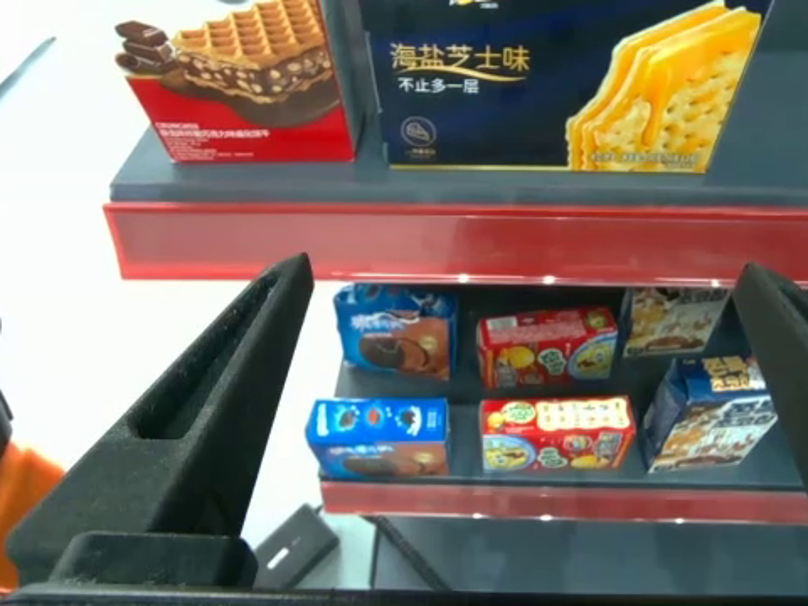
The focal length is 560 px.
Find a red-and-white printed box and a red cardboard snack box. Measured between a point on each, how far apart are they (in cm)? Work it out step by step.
Red-and-white printed box: pixel (556, 435), depth ≈ 49.2 cm
Red cardboard snack box: pixel (547, 345), depth ≈ 55.0 cm
Gap in the image plane ≈ 7.5 cm
Depth gap = 55.0 - 49.2 = 5.8 cm
Total distance = sqrt(gap in the image plane^2 + depth gap^2) = sqrt(7.5^2 + 5.8^2) = 9.5 cm
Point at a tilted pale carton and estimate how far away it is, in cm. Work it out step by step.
Position in the image: (677, 320)
Edge pixels: (620, 323), (716, 323)
Span in pixels = 716 - 620 = 96 px
Actual span ≈ 10.3 cm
Distance from the camera = focal length * actual span / span in pixels = 560 * 10.3 / 96 = 60.1 cm
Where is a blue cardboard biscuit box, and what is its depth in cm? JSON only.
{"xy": [393, 329], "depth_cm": 56.4}
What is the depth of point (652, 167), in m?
0.249
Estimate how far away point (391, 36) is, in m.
0.207
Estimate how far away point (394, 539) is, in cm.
81.2
